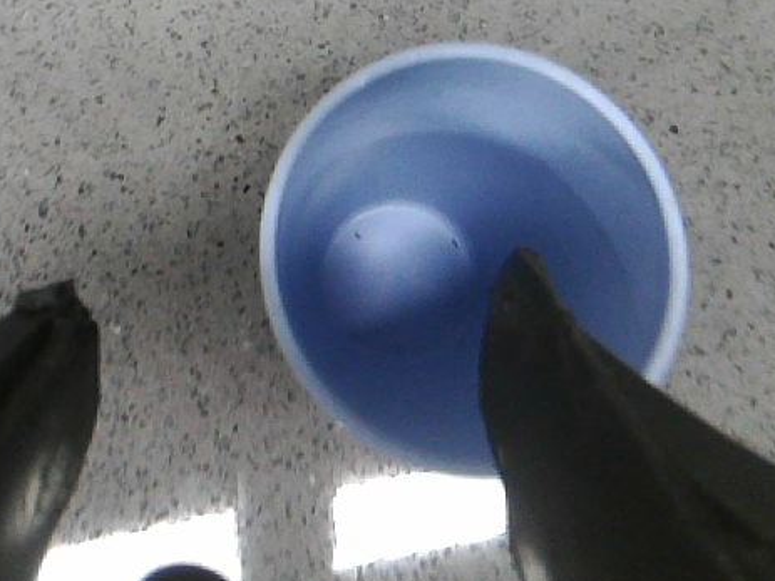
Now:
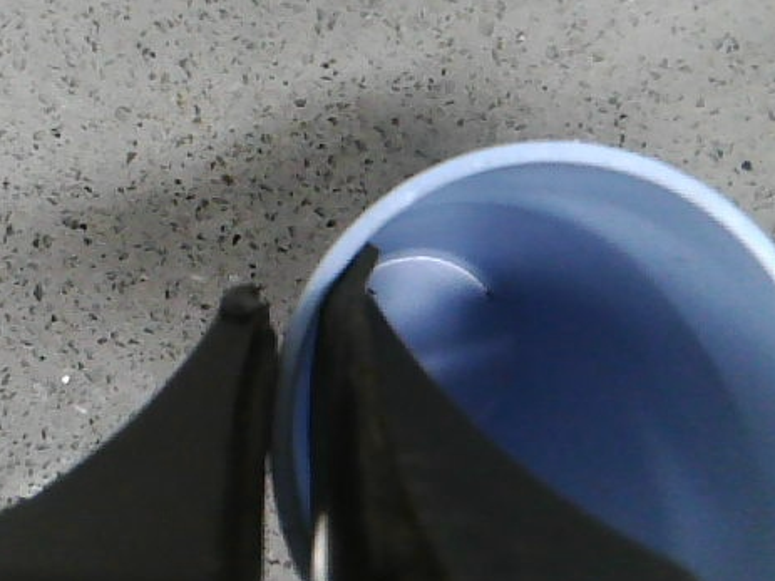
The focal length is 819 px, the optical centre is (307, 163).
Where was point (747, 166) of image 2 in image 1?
[674, 130]
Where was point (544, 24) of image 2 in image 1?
[502, 13]
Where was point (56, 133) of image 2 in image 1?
[98, 99]
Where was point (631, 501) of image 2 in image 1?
hidden
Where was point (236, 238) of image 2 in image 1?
[246, 185]
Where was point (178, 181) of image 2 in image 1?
[198, 139]
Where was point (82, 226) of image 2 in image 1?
[119, 175]
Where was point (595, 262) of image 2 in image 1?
[525, 165]
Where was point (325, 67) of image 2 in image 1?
[321, 48]
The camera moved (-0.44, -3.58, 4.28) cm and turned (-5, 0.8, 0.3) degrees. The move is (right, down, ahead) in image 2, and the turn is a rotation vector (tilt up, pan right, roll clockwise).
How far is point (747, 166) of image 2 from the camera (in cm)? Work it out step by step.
Same point in image 1: (674, 130)
Lens distortion: small
With the camera's turn undone = (674, 130) rotated by (5, -0.8, -0.3) degrees = (663, 57)
Shift in y = 57 - 166 = -109 px
Pixels from centre = 57 - 163 = -106 px
Depth = (focal length · move down - pixels from centre · move ahead) / shift = (819 · (-3.58) - (-106) · 4.28) / (-109) = (-2932.02 - (-453.68)) / (-109) = -2478.34 / (-109) = 22.7 cm
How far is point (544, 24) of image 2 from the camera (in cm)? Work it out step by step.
Same point in image 1: (502, 13)
Lens distortion: small
With the camera's turn undone = (502, 13) rotated by (5, -0.8, -0.3) degrees = (493, -63)
Shift in y = -63 - 24 = -87 px
Pixels from centre = -63 - 163 = -226 px
Depth = (focal length · move down - pixels from centre · move ahead) / shift = (819 · (-3.58) - (-226) · 4.28) / (-87) = (-2932.02 - (-967.28)) / (-87) = -1964.74 / (-87) = 22.6 cm
